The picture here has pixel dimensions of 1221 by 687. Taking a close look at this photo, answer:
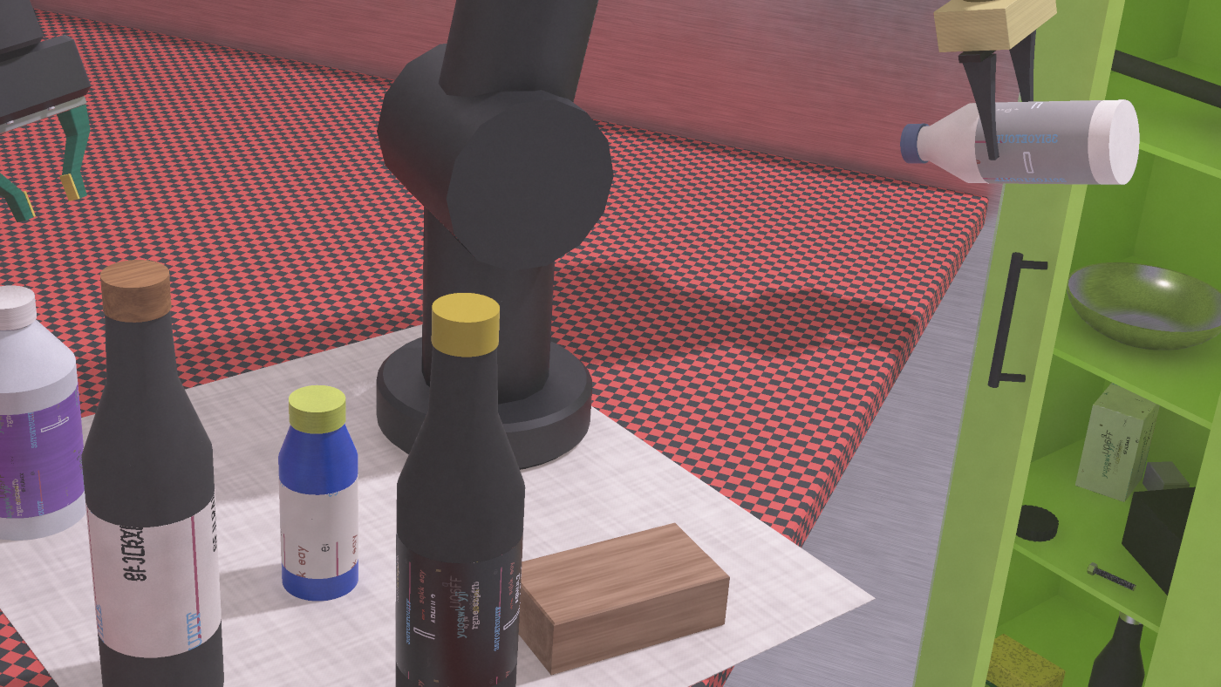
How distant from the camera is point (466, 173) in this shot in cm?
97.0

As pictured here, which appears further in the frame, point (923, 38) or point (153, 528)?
point (923, 38)

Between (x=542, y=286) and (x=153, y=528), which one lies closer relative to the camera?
(x=153, y=528)

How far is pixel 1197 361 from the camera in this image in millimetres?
1899

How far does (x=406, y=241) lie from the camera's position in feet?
4.52

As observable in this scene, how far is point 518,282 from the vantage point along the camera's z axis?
104.1 centimetres

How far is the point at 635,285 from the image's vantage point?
1.33 meters

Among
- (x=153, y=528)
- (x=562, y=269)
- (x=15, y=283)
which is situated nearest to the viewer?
(x=153, y=528)

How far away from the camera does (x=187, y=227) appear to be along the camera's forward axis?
137.7 cm

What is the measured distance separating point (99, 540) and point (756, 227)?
2.545ft

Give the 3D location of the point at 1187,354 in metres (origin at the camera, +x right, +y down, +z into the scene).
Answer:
(0.653, 0.012, 1.913)

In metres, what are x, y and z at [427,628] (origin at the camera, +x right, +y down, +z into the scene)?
(-0.086, 0.134, 0.795)

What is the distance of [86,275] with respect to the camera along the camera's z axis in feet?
4.22

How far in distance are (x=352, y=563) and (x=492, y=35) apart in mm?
311

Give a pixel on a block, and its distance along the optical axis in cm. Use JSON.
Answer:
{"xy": [618, 597], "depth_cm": 89.8}

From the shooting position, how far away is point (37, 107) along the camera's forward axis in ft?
3.62

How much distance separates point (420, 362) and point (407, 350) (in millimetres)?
19

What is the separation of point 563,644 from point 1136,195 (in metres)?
1.44
